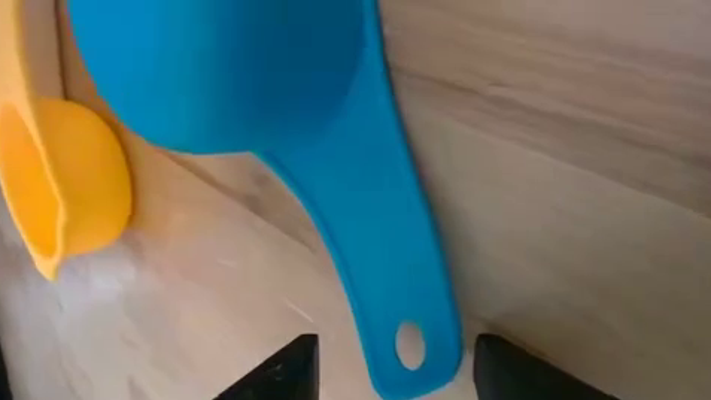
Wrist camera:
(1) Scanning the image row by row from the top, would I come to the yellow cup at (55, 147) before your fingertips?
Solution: Yes.
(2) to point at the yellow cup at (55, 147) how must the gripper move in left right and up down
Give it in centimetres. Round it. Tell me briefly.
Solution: About 12 cm left and 4 cm up.
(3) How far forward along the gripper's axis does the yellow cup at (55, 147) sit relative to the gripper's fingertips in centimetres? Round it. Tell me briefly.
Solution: Around 9 cm forward.
